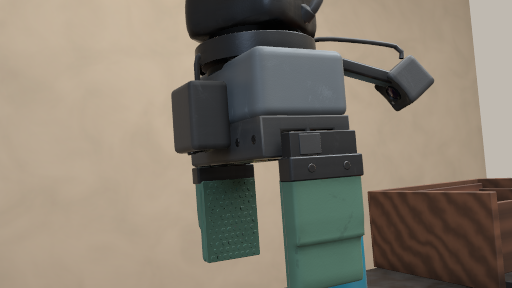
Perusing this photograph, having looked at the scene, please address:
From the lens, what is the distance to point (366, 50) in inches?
161.99

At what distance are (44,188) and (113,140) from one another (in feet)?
1.63

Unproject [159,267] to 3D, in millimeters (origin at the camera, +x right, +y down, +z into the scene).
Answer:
(-629, 805, 3124)

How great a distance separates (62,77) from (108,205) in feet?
2.75

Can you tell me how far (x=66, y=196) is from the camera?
2.89m

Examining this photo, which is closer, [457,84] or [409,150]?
[409,150]

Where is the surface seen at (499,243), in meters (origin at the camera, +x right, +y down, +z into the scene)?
(0.387, 0.158, 0.762)

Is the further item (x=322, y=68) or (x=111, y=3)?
(x=111, y=3)

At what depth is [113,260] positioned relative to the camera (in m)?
2.99

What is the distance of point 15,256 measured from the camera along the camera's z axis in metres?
2.74

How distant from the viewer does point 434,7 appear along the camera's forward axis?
14.961 feet

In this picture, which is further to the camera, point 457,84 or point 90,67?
point 457,84

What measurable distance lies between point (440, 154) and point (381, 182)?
77.2 cm

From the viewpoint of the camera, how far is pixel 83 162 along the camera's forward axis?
2956 millimetres

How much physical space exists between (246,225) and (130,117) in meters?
2.92

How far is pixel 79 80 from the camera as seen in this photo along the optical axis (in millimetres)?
2984

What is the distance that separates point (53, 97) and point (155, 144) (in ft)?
2.25

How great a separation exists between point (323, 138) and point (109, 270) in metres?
3.02

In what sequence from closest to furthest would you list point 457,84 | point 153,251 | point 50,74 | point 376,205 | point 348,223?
1. point 348,223
2. point 376,205
3. point 50,74
4. point 153,251
5. point 457,84

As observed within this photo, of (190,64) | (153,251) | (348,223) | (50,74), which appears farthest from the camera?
(190,64)

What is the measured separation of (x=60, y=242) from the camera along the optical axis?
285.8 cm

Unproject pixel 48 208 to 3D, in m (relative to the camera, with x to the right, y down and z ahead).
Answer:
(-1.231, 0.383, 2.842)

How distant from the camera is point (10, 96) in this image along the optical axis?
2796 mm
